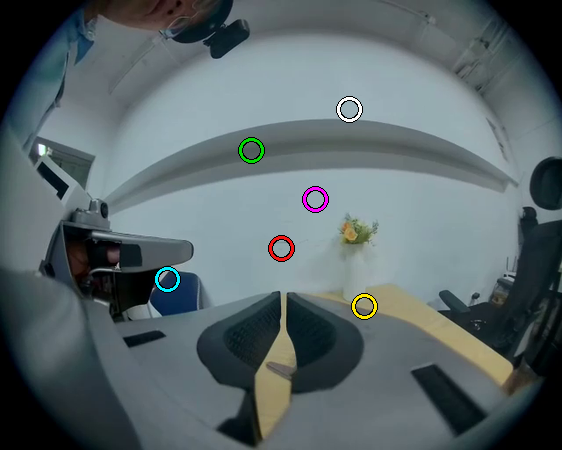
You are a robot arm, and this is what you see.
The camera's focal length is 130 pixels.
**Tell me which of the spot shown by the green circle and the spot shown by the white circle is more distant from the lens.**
The spot shown by the green circle.

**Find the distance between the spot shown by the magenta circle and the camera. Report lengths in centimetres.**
Approx. 61.0 centimeters.

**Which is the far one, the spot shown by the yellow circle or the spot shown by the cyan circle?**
The spot shown by the cyan circle.

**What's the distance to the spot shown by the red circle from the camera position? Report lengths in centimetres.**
Approx. 61.8 centimeters.

